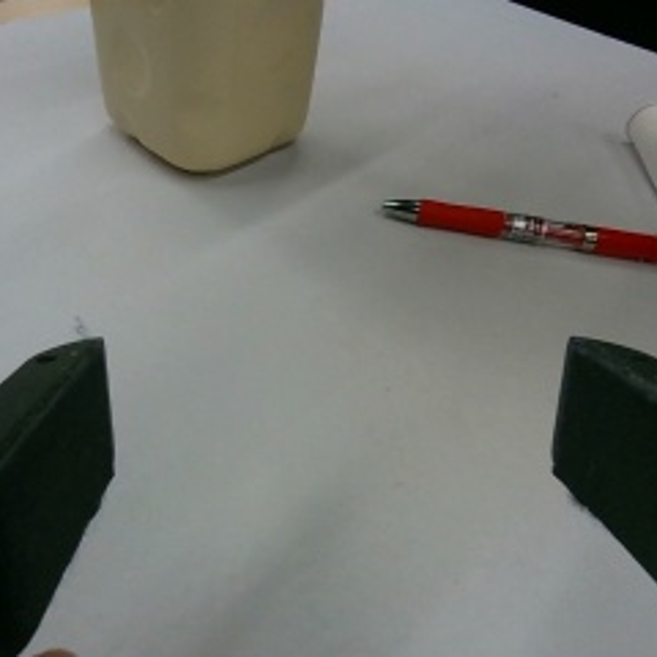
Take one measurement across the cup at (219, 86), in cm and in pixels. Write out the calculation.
Physical span ≈ 9.9 cm
Opposite edges: (102, 86), (310, 86)
Apparent span = 310 − 102 = 208 px
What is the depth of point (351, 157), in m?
0.317
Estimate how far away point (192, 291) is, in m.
0.233
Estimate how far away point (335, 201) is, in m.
0.287
